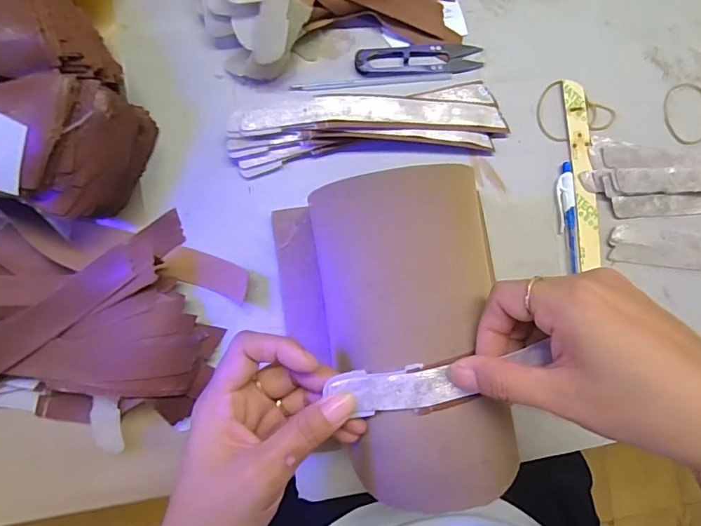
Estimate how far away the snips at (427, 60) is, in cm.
36.0
